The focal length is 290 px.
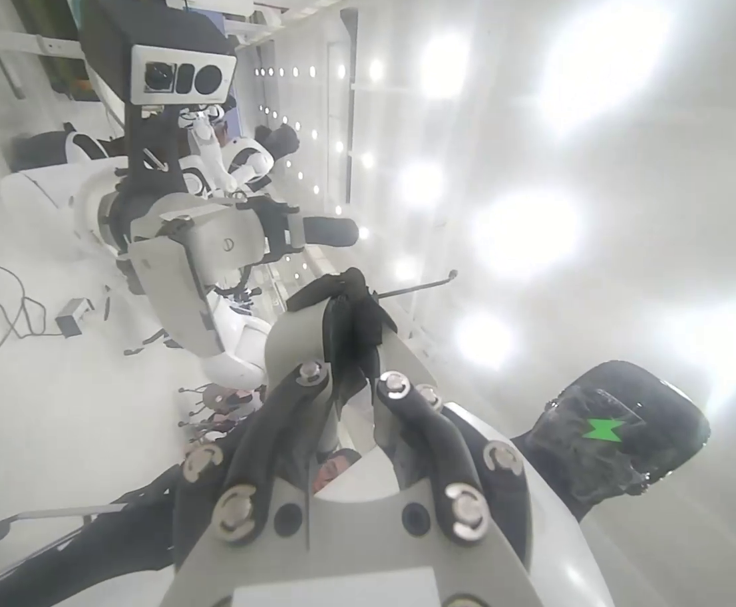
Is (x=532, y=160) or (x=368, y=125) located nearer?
(x=532, y=160)

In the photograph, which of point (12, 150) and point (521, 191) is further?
point (521, 191)

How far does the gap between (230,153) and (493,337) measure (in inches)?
186.03

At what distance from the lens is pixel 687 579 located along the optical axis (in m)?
3.518

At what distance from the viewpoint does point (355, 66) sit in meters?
5.961

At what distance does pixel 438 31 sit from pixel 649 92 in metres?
3.110

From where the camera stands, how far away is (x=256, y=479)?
64 millimetres

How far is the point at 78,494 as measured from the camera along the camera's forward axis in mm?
1498

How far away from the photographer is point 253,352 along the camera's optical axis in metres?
0.482

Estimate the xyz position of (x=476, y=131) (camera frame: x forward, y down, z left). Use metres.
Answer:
(4.588, -2.601, -1.643)

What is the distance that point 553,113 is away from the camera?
3797 mm

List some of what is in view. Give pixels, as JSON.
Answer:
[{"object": "zip tie", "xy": [416, 287]}]

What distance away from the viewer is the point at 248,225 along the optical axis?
7.75 inches

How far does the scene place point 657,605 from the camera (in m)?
3.738

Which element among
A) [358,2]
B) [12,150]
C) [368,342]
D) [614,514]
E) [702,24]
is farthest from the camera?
[358,2]

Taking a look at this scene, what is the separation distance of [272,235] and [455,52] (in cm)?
589.5

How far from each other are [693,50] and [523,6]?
6.561ft

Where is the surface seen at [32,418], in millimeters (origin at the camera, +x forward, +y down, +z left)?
(1320, 530, 1547)
